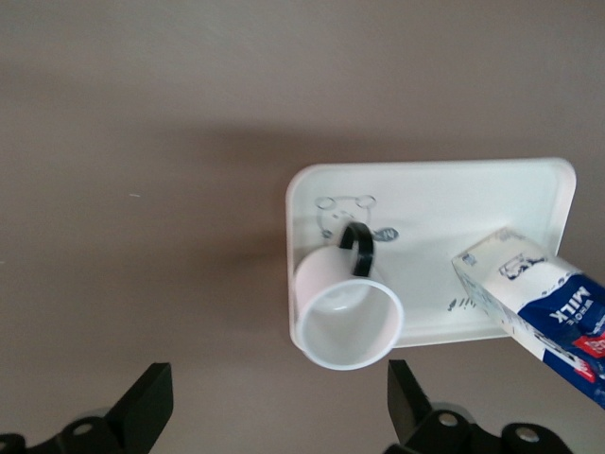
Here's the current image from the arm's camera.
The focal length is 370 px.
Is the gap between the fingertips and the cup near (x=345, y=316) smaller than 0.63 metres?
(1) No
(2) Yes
(2)
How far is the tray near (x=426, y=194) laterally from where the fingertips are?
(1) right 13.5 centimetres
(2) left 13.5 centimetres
(1)
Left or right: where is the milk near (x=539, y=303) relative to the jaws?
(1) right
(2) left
(1)
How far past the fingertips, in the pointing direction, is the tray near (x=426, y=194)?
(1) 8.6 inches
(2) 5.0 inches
(1)
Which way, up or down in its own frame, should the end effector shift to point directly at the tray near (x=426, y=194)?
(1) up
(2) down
(1)
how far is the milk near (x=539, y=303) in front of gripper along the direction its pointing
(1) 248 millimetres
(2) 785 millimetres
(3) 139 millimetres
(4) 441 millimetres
(3)
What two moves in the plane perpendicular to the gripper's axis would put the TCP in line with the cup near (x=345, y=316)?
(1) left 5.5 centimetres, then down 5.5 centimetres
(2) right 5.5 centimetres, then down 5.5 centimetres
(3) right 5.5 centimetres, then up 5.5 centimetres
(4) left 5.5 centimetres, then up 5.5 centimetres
(2)
